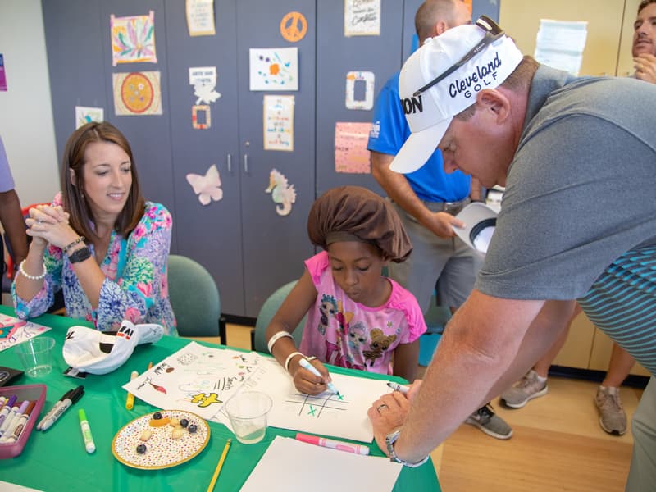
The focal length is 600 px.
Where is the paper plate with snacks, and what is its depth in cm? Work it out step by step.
Pixel: (161, 439)
Endpoints: (111, 450), (209, 429)
Span in pixels = √((209 - 111)² + (450 - 429)²) = 100 px
Real span ≈ 16.0 cm
Depth = focal length × real span / span in pixels = 600 × 16.0 / 100 = 96.0 cm
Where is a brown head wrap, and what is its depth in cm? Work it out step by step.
Pixel: (358, 221)
Endpoints: (312, 207), (409, 239)
Span in pixels = √((409 - 312)² + (239 - 207)²) = 102 px
Real span ≈ 22.7 cm
Depth = focal length × real span / span in pixels = 600 × 22.7 / 102 = 133.5 cm
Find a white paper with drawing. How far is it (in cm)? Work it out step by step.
Pixel: (321, 405)
Endpoints: (248, 384), (368, 418)
Span in pixels = √((368 - 248)² + (418 - 384)²) = 125 px
Real span ≈ 22.2 cm
Depth = focal length × real span / span in pixels = 600 × 22.2 / 125 = 106.6 cm
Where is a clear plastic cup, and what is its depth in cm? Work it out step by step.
Pixel: (248, 415)
Endpoints: (248, 444), (250, 391)
Span in pixels = √((250 - 248)² + (444 - 391)²) = 53 px
Real span ≈ 8.8 cm
Depth = focal length × real span / span in pixels = 600 × 8.8 / 53 = 99.6 cm
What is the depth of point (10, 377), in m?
1.139
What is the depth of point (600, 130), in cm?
71.1
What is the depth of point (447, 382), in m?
0.819
